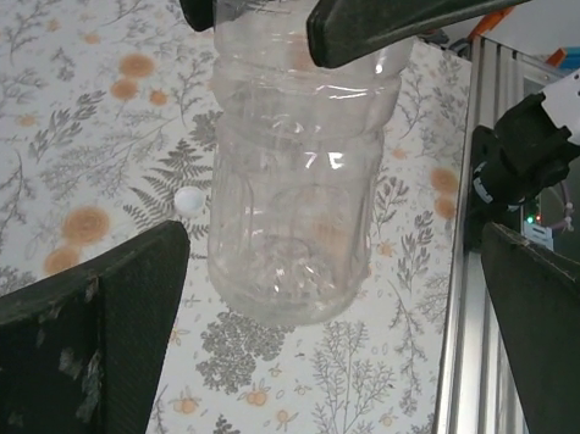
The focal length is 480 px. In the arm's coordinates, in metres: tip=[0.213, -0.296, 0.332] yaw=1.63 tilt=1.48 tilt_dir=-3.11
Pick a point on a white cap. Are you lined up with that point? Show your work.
White cap: at (191, 200)
Spot straight below the gripper: (324, 248)
Error right in the image: about -0.076 m
Error up in the image: about 0.187 m
Image right, in the arm's axes = (cos(yaw), sin(yaw)) = (cos(1.63), sin(1.63)) = (-0.059, 0.998)
Image up, in the arm's axes = (-sin(yaw), cos(yaw)) = (-0.998, -0.059)
Move = error right * image right + error up * image up = -0.076 * (-0.059, 0.998) + 0.187 * (-0.998, -0.059) = (-0.182, -0.087) m
New position = tip + move = (0.213, -0.296) + (-0.182, -0.087) = (0.031, -0.383) m
Length of the move = sqrt((-0.182)^2 + (-0.087)^2) = 0.202 m
Lined up (within 0.02 m)? 0.202 >= 0.02, so no
